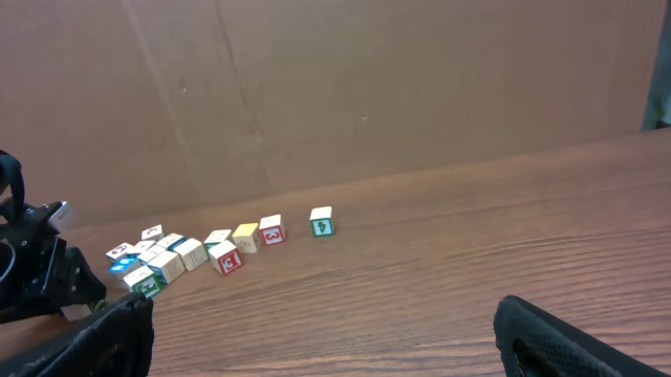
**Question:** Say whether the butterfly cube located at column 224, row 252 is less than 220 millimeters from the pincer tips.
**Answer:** No.

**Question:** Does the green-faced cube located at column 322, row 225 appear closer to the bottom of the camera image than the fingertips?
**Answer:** No.

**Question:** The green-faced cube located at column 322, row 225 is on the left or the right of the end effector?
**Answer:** Left.

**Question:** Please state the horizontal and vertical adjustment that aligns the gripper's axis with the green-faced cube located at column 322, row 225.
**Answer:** 17 millimeters to the left, then 176 millimeters down.

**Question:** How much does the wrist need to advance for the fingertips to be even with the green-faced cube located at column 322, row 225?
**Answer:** Approximately 340 millimeters.

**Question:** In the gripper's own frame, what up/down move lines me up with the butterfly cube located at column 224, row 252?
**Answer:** 188 millimeters down.

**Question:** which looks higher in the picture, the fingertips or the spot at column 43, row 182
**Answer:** The spot at column 43, row 182.

